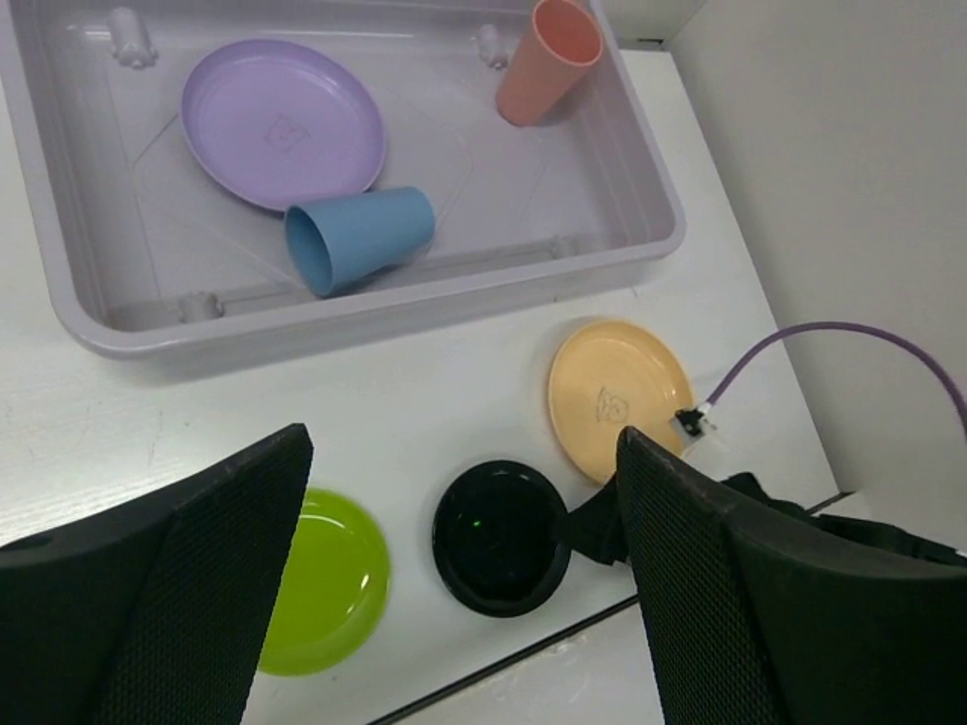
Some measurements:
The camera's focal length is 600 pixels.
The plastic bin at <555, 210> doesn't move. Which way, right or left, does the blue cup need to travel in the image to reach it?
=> right
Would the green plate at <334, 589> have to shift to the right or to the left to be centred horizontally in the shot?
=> right
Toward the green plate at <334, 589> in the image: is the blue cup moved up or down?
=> down
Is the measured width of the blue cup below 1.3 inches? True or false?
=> False
